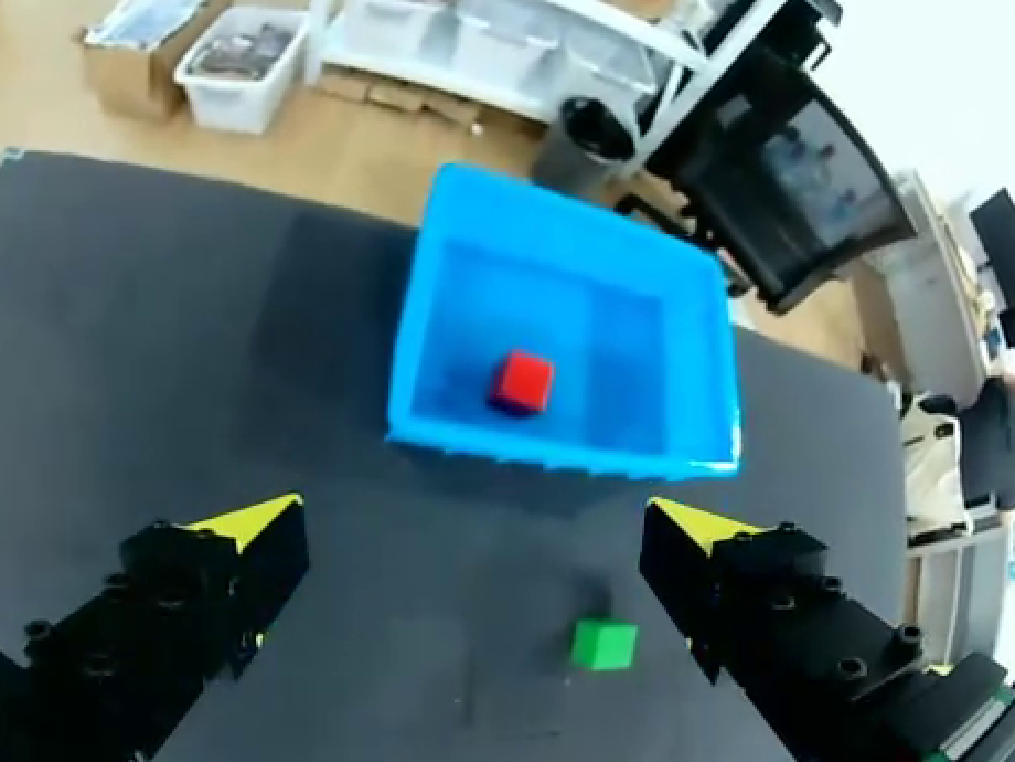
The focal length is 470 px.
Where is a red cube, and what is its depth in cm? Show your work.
Pixel: (519, 381)
Edges: (511, 415), (531, 356)
Size in the image = sqrt((531 - 511)^2 + (415 - 356)^2) = 62 px
Physical size ≈ 3.9 cm
Depth = focal length * physical size / size in the image = 470 * 3.9 / 62 = 29.6 cm
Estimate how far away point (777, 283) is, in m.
0.990
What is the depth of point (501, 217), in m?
0.311
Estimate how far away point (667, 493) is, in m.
0.322
